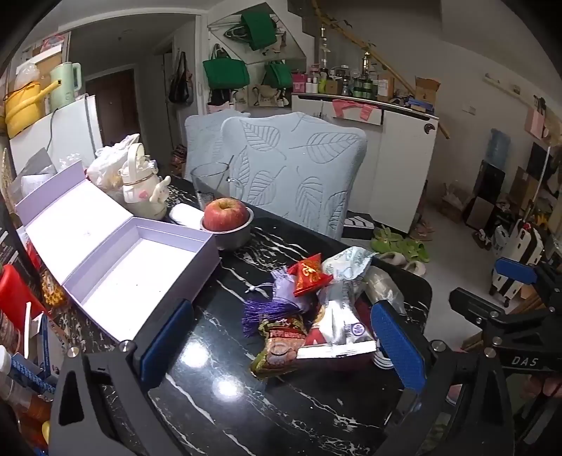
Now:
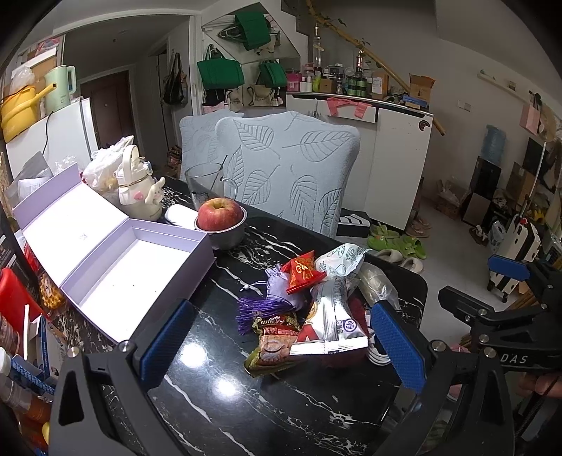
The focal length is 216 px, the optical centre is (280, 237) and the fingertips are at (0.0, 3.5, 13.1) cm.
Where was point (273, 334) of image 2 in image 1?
[280, 337]
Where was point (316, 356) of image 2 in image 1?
[323, 360]
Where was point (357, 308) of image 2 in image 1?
[364, 312]
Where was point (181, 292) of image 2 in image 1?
[186, 292]
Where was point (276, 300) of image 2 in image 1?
[283, 303]
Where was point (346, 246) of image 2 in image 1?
[354, 249]
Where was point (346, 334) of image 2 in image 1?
[354, 338]
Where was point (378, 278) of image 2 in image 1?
[384, 281]
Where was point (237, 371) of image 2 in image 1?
[241, 374]
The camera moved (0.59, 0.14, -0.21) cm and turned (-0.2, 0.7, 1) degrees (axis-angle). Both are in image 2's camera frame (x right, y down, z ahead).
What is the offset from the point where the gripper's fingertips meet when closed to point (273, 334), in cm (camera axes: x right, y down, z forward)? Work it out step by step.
Same point in image 1: (280, 337)
Lens distortion: small
Without the rotation = (280, 337) rotated by (0.2, -0.7, -1) degrees = (279, 336)
Parallax in x = 279 - 273 = 6 px, too small to triangulate
Estimated depth ≈ 20.3 cm
Right of the camera ≈ -0.6 cm
Down from the camera ≈ 9.8 cm
Offset = (right, down, depth) - fingertips = (-0.6, 9.8, 20.3) - (0.0, 3.5, 13.1) = (-0.6, 6.3, 7.2) cm
Between the fingers? no
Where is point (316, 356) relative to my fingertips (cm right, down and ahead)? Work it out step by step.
Same point in image 1: (323, 360)
Lens distortion: too large to triangulate
Estimated depth ≈ 16.5 cm
Right of the camera ≈ 3.1 cm
Down from the camera ≈ 10.3 cm
Offset = (right, down, depth) - fingertips = (3.1, 10.3, 16.5) - (0.0, 3.5, 13.1) = (3.1, 6.8, 3.4) cm
Between the fingers? no
